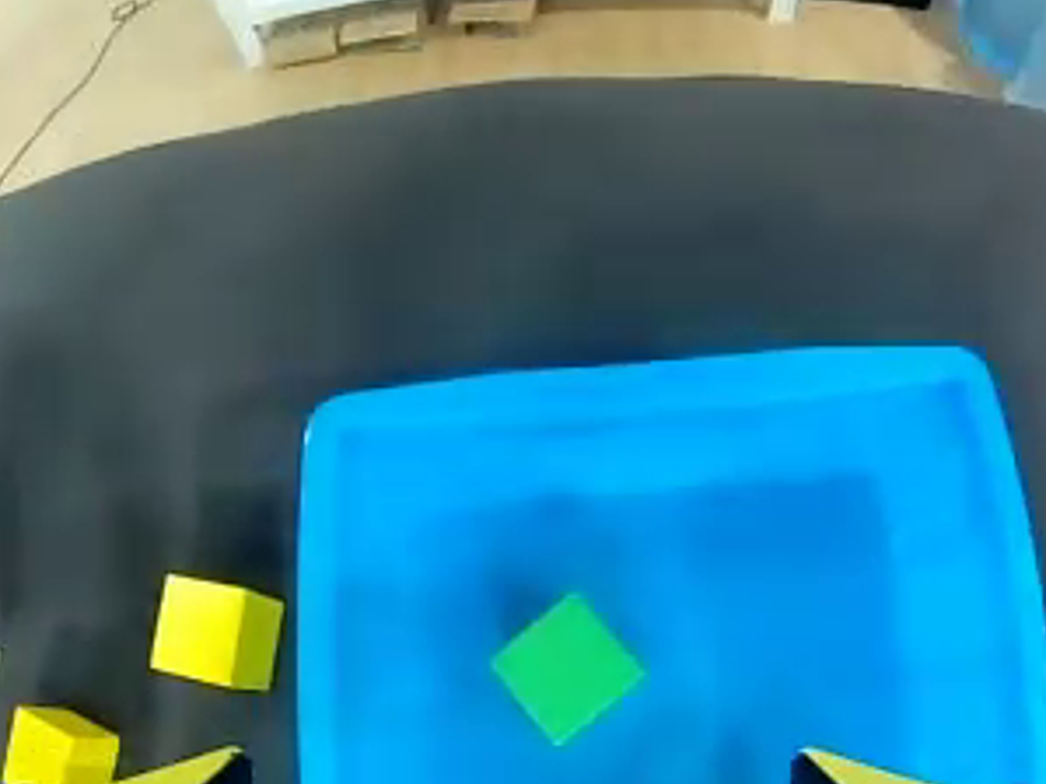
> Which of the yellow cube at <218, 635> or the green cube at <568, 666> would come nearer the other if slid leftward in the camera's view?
The green cube.
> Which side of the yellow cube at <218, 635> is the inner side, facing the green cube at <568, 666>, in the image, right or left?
Right.
